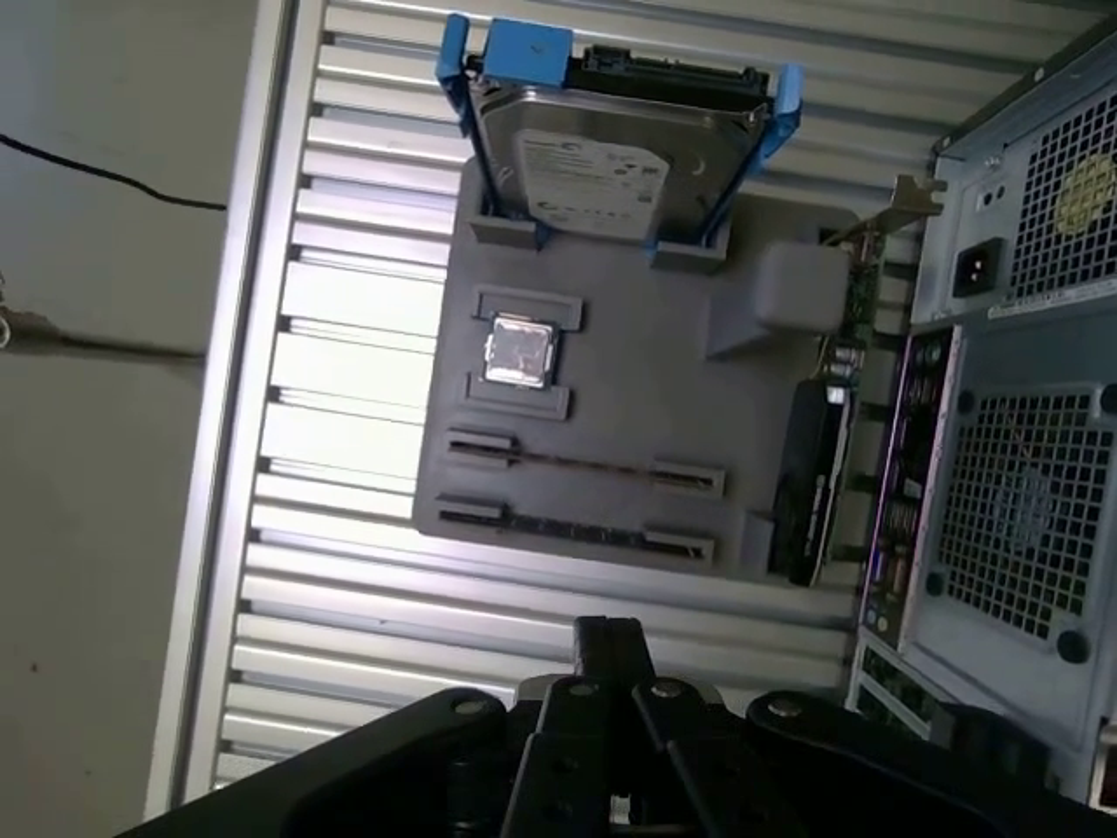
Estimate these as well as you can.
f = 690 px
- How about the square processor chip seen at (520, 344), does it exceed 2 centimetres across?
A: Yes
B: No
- A
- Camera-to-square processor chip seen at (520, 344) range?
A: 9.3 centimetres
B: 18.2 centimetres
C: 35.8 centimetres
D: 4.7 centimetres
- C
